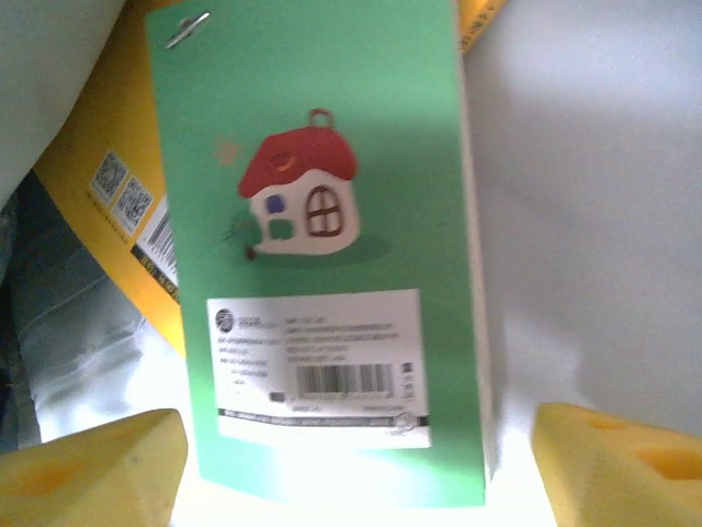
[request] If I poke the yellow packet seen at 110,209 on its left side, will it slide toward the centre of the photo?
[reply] Yes.
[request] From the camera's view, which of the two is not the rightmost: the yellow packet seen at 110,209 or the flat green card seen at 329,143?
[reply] The yellow packet.
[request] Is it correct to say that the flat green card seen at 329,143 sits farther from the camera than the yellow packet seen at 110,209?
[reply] No.
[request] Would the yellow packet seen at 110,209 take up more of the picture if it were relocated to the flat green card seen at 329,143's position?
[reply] Yes.
